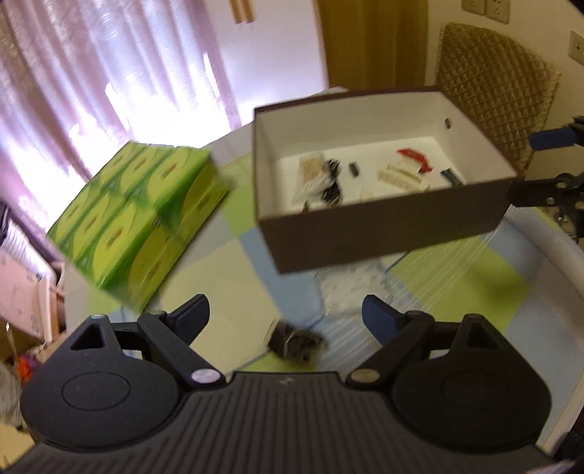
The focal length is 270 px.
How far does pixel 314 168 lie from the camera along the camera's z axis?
42.4cm

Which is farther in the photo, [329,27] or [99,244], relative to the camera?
[329,27]

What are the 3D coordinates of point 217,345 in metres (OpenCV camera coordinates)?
(-0.085, 0.140, 0.308)

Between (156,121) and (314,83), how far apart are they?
91.5 cm

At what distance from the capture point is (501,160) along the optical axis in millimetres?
277

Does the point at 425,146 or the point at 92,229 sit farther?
the point at 425,146

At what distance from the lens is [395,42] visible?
65.3 centimetres

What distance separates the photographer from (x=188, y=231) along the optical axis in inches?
15.57

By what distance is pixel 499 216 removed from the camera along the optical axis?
0.977 ft

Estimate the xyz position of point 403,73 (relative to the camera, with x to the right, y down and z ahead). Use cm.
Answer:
(40.4, -55.0, 76.3)

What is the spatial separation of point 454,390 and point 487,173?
1.305 feet

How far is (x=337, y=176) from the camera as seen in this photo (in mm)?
441

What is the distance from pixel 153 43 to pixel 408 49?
108.4cm

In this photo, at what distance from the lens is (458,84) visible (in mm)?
667

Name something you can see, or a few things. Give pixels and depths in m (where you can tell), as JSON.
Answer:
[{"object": "brown box", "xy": [365, 233], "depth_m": 0.294}, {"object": "clear plastic bag", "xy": [350, 288]}]

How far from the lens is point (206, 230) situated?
1.386 ft

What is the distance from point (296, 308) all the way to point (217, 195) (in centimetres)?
22.6
